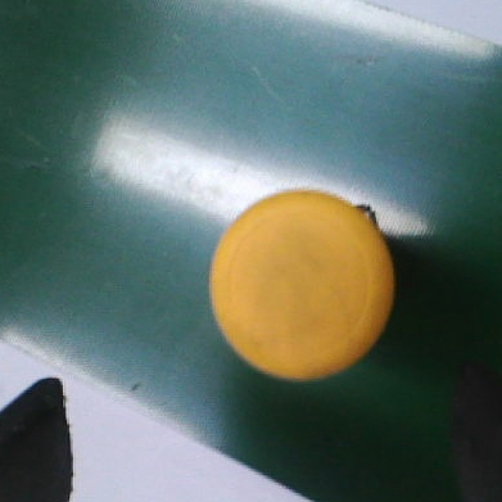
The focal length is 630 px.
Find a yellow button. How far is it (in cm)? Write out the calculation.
Position in the image: (302, 275)
Opposite edges: (302, 191), (302, 379)
Size in the image = 379 - 191 = 188 px
Real size ≈ 3.7 cm
Depth = focal length · real size / size in the image = 630 · 3.7 / 188 = 12.4 cm
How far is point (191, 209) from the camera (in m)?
0.209
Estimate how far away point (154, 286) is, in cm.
21.0
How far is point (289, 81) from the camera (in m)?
0.203
